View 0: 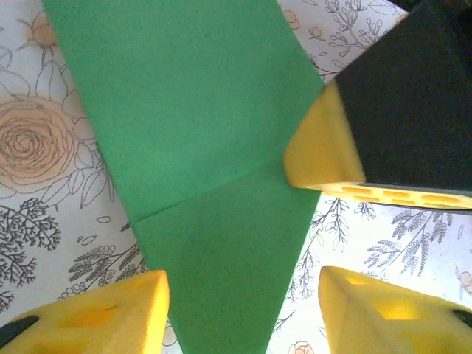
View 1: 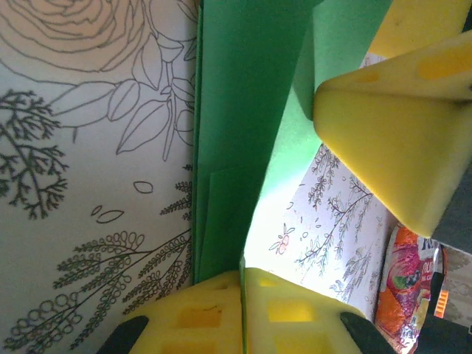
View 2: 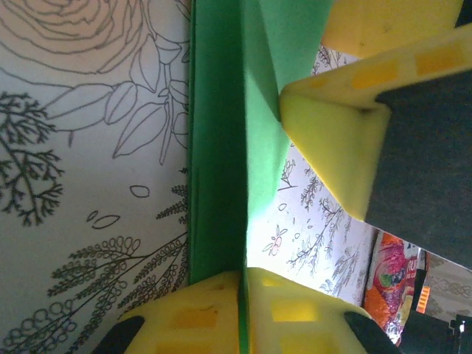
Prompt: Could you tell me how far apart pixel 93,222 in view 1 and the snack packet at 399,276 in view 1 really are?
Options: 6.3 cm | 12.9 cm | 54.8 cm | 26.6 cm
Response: 26.6 cm

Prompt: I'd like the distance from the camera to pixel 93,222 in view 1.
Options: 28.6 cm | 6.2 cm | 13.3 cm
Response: 6.2 cm

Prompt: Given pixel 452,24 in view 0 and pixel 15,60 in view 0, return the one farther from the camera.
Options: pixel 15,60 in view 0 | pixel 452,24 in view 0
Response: pixel 15,60 in view 0

